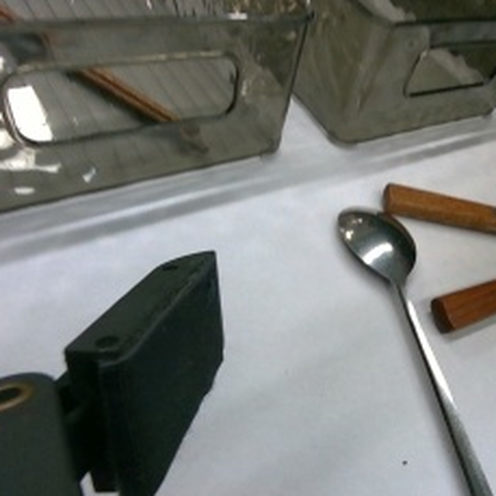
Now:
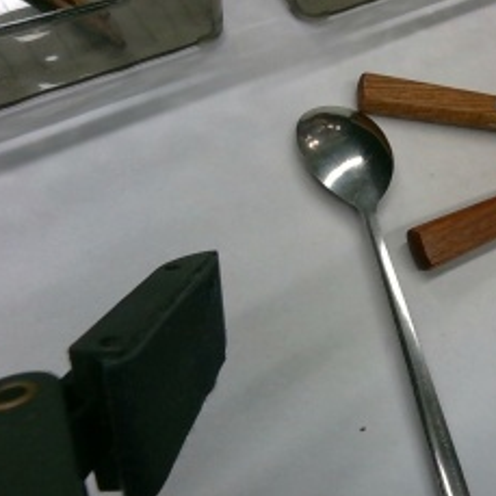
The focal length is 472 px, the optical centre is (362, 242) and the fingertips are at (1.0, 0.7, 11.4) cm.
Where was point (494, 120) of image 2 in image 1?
[491, 222]
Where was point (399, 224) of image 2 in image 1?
[423, 297]
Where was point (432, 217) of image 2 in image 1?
[449, 291]
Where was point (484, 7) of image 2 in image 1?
[473, 146]
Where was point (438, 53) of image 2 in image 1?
[442, 175]
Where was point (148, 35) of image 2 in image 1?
[223, 147]
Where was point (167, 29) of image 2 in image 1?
[238, 143]
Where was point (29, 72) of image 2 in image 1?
[132, 165]
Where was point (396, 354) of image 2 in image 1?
[429, 400]
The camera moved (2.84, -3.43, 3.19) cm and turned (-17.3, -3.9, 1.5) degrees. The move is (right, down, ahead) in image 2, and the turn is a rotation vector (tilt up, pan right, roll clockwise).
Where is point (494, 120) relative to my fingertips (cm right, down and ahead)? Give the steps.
Same point in image 1: (491, 222)
Lens distortion: small
Corrected for the turn = (491, 222) rotated by (17.3, 3.9, -1.5) degrees = (533, 66)
Parallax in y = 66 - 120 = -54 px
Pixels from centre = 66 - 242 = -176 px
Depth = (focal length × move down - pixels from centre × move ahead) / parallax = (472 × (-3.43) - (-176) × 3.19) / (-54) = (-1618.96 - (-561.44)) / (-54) = -1057.52 / (-54) = 19.6 cm
Right of the camera = (x - centre x) × depth / focal length = (494 - 362) × 19.6 / 472 = 5.5 cm
Down from the camera = (y - centre y) × depth / focal length = (120 - 242) × 19.6 / 472 = -5.1 cm
Offset = (right, down, depth) - fingertips = (5.5, -5.1, 19.6) - (1.0, 0.7, 11.4) = (4.5, -5.8, 8.2) cm
Between the fingers? no
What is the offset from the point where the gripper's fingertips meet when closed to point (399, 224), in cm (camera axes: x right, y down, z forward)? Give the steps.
Same point in image 1: (423, 297)
Lens distortion: small
Corrected for the turn = (423, 297) rotated by (17.3, 3.9, -1.5) degrees = (457, 151)
Parallax in y = 151 - 224 = -73 px
Pixels from centre = 151 - 242 = -91 px
Depth = (focal length × move down - pixels from centre × move ahead) / parallax = (472 × (-3.43) - (-91) × 3.19) / (-73) = (-1618.96 - (-290.29)) / (-73) = -1328.67 / (-73) = 18.2 cm
Right of the camera = (x - centre x) × depth / focal length = (399 - 362) × 18.2 / 472 = 1.4 cm
Down from the camera = (y - centre y) × depth / focal length = (224 - 242) × 18.2 / 472 = -0.7 cm
Offset = (right, down, depth) - fingertips = (1.4, -0.7, 18.2) - (1.0, 0.7, 11.4) = (0.4, -1.4, 6.8) cm
Between the fingers? no
